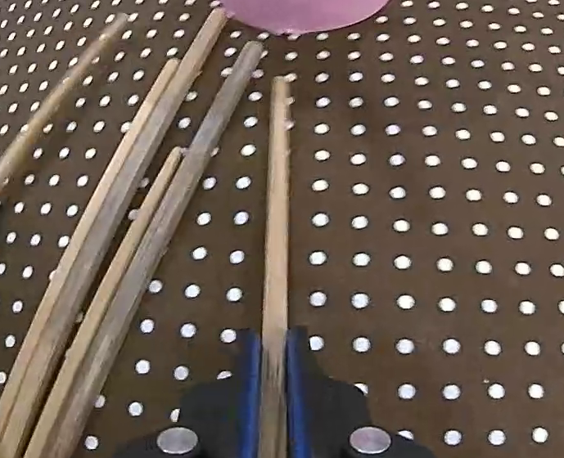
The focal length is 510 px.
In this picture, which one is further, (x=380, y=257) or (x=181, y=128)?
(x=181, y=128)

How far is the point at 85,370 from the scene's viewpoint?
13.1 centimetres

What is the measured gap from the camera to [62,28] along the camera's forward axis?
0.213 metres

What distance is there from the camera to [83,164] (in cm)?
17.1

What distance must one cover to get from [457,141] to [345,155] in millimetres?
38

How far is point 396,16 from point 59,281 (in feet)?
0.536

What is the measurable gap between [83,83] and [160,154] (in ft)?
0.191

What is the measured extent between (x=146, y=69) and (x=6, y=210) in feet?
0.255

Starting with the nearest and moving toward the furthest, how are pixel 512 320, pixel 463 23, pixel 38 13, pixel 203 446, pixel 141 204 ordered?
pixel 203 446
pixel 512 320
pixel 141 204
pixel 463 23
pixel 38 13

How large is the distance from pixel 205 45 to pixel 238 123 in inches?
1.60

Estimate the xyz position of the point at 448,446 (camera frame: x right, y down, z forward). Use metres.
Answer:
(0.043, 0.056, 0.116)

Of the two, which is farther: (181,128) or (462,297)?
(181,128)

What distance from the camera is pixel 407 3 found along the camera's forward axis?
198 mm

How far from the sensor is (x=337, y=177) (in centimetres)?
15.8

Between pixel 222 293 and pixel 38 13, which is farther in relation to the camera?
pixel 38 13

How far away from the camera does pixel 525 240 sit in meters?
0.141

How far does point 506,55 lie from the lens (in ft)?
0.582

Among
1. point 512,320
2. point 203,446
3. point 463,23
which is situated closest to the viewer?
point 203,446

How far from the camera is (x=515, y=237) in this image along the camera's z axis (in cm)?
14.3

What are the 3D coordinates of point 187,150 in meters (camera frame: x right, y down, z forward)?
(-0.032, -0.027, 0.168)

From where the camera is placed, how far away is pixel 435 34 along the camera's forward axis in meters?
0.186

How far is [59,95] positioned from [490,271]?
0.564ft

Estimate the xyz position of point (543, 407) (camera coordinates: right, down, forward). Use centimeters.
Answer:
(7.0, 4.8, 11.7)
